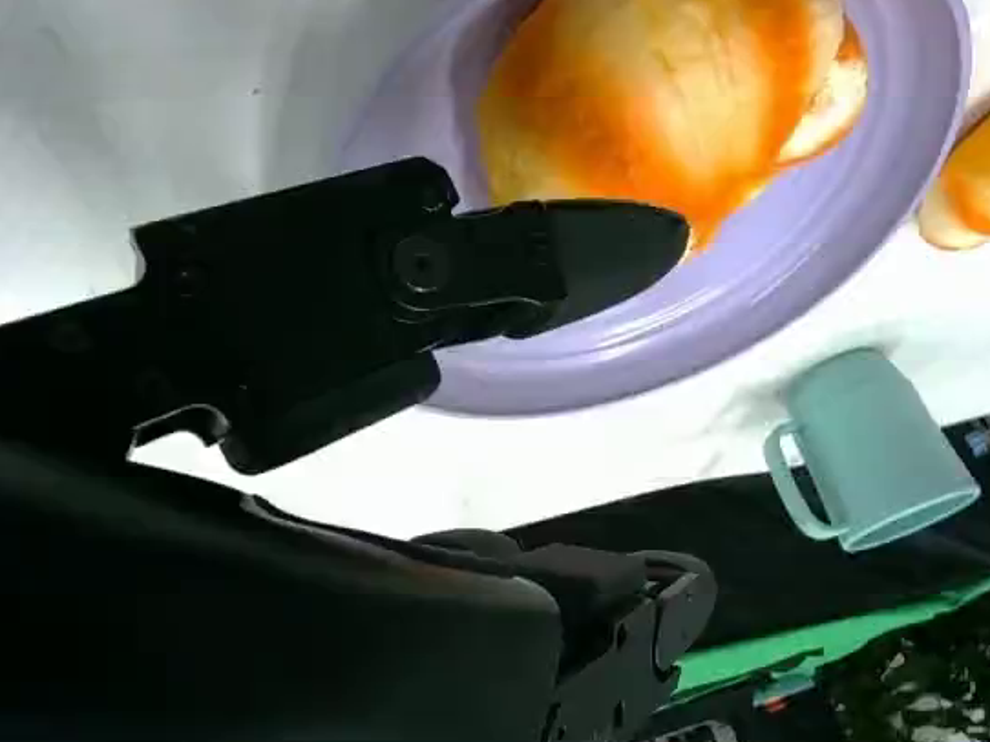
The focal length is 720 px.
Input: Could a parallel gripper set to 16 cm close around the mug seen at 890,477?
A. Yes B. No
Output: A
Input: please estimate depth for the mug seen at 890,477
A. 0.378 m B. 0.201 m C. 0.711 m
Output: A
